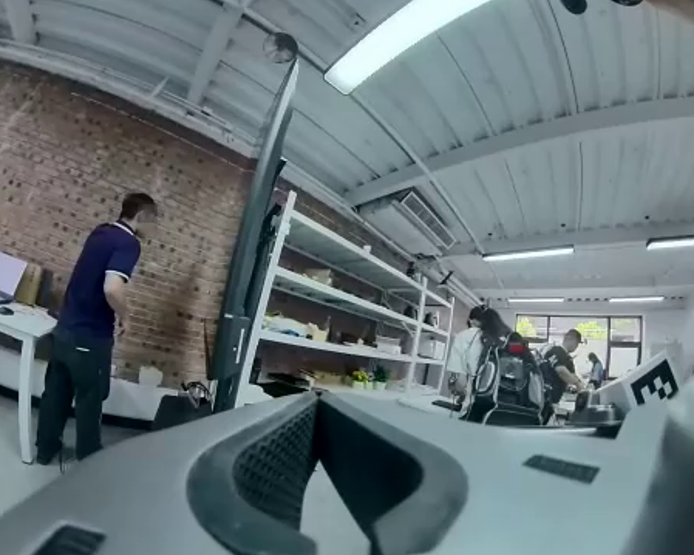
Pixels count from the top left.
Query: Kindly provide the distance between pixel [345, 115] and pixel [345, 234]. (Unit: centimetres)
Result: The segment joining pixel [345, 115] and pixel [345, 234] has a length of 136.4 centimetres.
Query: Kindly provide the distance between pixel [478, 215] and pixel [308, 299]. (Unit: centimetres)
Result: The segment joining pixel [478, 215] and pixel [308, 299] has a length of 241.7 centimetres.
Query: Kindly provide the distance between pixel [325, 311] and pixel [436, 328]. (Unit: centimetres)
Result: The segment joining pixel [325, 311] and pixel [436, 328] has a length of 161.3 centimetres.
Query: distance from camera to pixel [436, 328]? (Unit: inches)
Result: The estimated depth of pixel [436, 328] from the camera is 122.7 inches.
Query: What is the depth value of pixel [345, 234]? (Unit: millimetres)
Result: The camera sees pixel [345, 234] at a depth of 2844 millimetres.
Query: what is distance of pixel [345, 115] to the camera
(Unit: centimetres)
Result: Pixel [345, 115] lies at roughly 180.2 centimetres from the camera.
